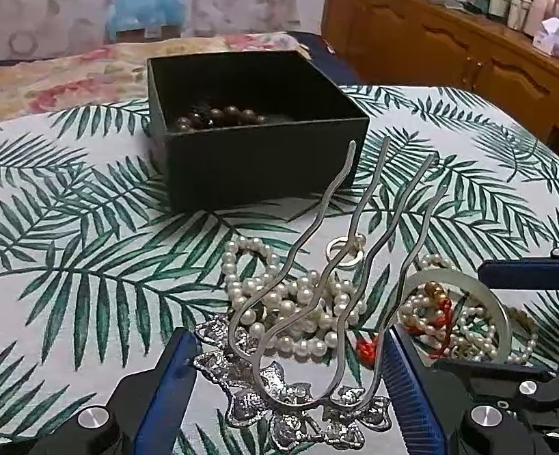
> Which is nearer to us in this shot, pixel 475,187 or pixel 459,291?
Pixel 459,291.
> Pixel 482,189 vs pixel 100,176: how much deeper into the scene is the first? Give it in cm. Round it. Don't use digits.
Four centimetres.
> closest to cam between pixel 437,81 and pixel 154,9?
Pixel 437,81.
